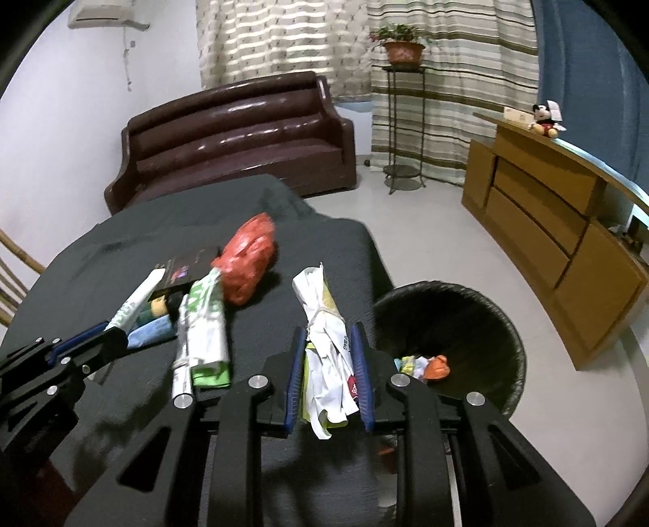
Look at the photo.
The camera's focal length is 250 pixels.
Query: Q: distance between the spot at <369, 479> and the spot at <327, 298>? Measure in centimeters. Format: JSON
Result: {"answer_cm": 10.7}
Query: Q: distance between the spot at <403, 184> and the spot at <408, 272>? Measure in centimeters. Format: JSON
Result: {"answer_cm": 95.6}
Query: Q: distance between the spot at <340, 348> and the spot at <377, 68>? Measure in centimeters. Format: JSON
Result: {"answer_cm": 226.0}
